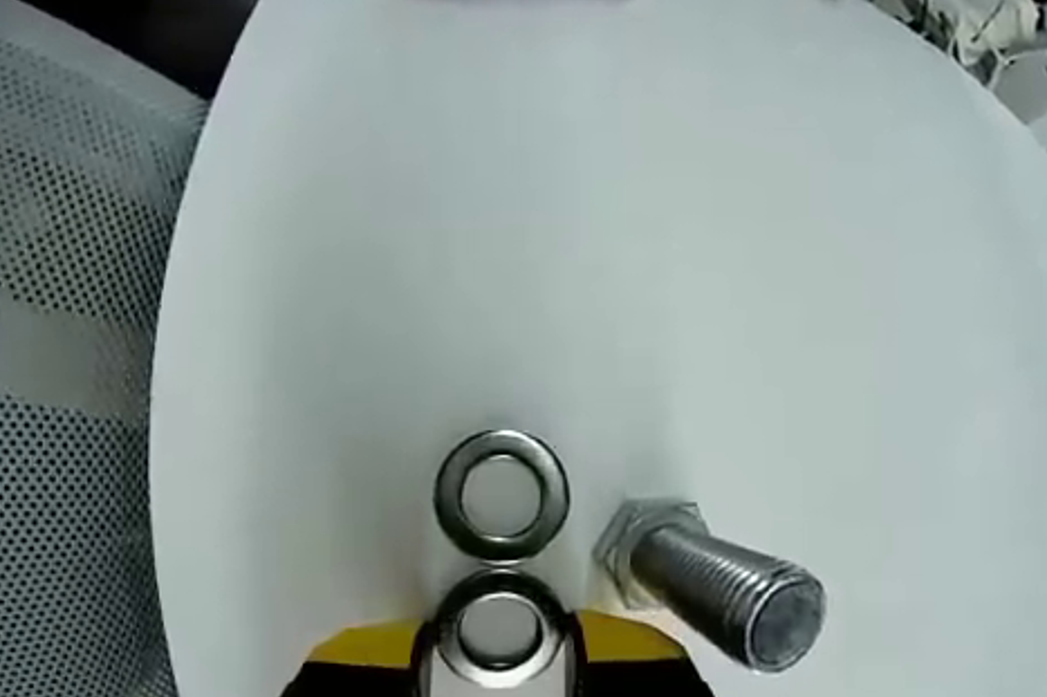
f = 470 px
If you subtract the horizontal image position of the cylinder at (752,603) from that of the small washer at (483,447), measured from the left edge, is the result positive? No
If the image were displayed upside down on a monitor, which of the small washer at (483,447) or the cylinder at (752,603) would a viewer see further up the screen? The cylinder
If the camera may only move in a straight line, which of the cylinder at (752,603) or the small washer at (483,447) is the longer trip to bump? The small washer
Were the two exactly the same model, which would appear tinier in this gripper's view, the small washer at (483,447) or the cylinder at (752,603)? The small washer
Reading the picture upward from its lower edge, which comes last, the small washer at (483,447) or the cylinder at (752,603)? The small washer
